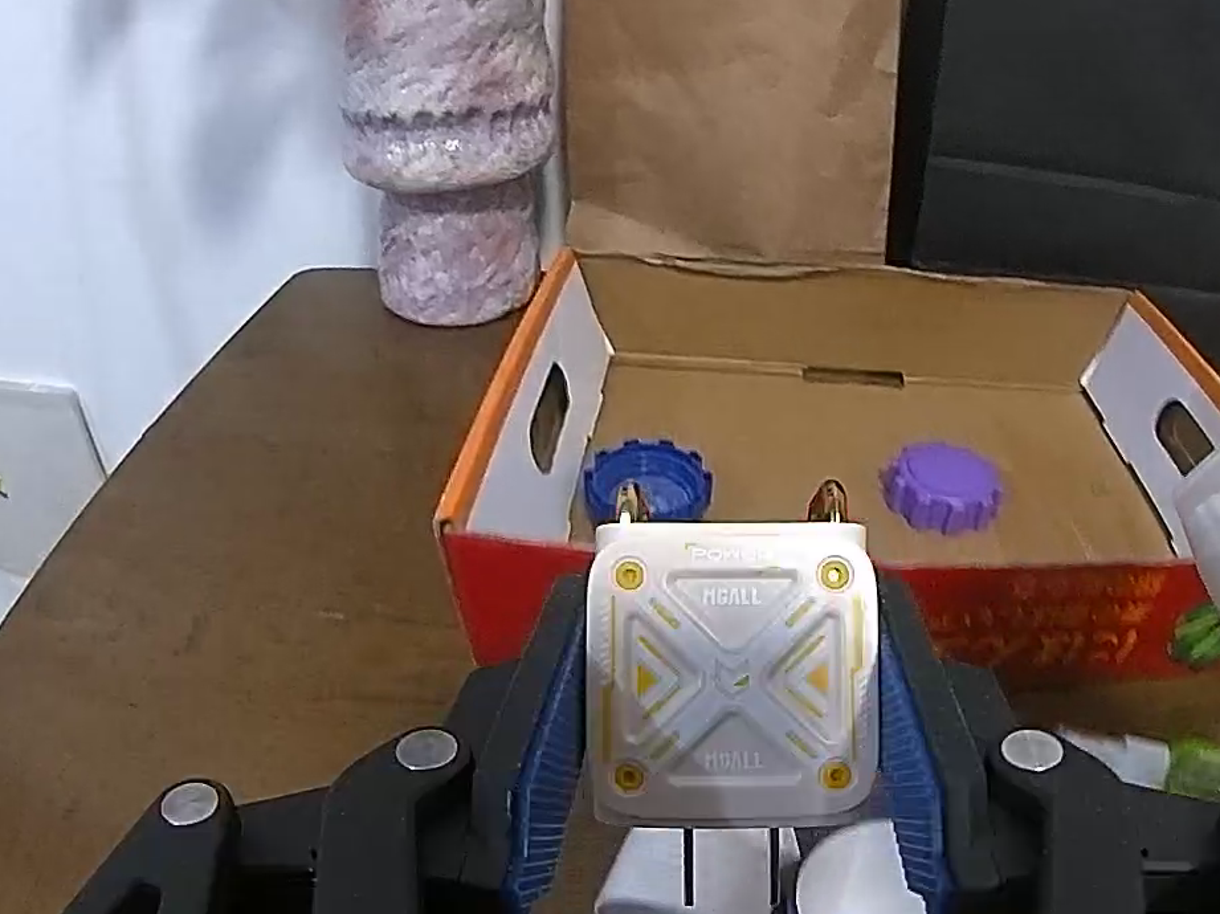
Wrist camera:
If the blue ridged cap at pixel column 669, row 472 tows the round purple-rimmed lid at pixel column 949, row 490 behind it, which way is the pair heading in the image, right or left?
=> left
To place a cup beside the round purple-rimmed lid on the side away from the blue ridged cap at pixel column 669, row 472, should it go right or left of the round purple-rimmed lid in the image?
=> right
